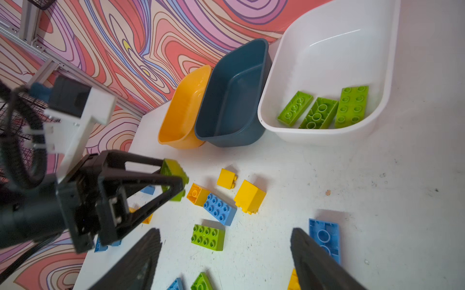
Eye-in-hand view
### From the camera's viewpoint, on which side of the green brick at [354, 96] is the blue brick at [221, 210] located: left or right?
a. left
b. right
a

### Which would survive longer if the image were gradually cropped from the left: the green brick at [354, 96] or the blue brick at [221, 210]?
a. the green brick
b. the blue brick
a

